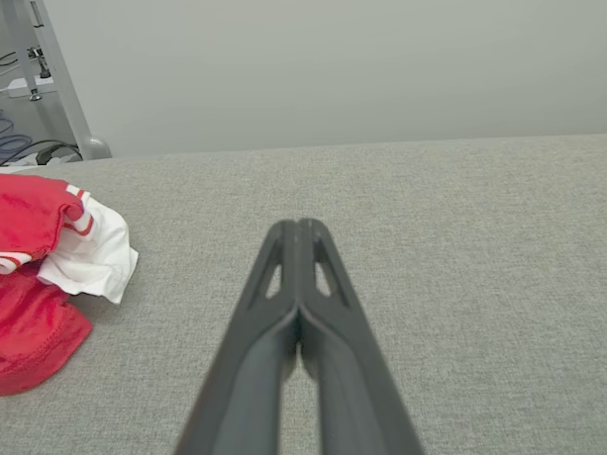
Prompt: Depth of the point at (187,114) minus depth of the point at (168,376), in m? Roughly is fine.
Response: 0.44 m

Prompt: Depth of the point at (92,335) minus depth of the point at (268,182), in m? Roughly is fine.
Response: -0.12 m

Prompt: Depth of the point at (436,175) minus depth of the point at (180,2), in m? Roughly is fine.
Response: -0.19 m

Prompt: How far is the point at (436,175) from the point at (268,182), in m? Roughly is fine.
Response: 0.14 m

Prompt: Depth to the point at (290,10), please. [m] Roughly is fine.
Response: 0.59 m

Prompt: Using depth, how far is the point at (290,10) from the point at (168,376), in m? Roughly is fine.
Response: 0.49 m

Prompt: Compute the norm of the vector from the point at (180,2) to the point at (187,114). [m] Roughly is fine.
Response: 0.16 m

